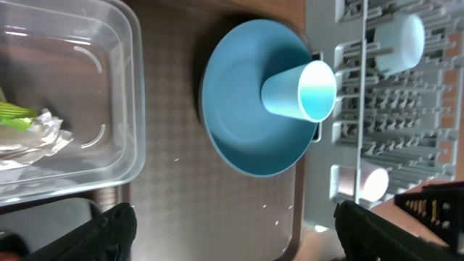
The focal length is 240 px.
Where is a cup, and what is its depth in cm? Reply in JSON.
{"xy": [299, 91], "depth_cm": 28.1}
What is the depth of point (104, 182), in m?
0.166
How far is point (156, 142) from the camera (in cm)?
27.8
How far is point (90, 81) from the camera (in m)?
0.237
